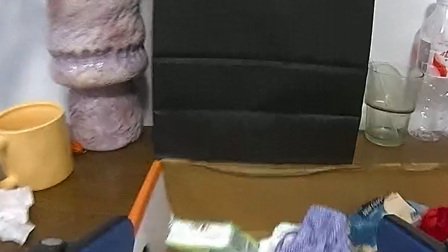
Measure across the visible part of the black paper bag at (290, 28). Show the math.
True span ≈ 25.3 cm
Endpoints: (152, 22), (372, 32)
Span in pixels = sqrt((372 - 152)^2 + (32 - 22)^2) = 220 px
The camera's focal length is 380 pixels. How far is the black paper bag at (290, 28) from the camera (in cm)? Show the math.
Distance = focal length * true span / span in pixels = 380 * 25.3 / 220 = 43.7 cm
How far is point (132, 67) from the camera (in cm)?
45.5
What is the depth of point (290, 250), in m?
0.26
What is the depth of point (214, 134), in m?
0.47
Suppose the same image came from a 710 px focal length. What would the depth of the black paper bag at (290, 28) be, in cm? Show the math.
Distance = focal length * true span / span in pixels = 710 * 25.3 / 220 = 81.7 cm
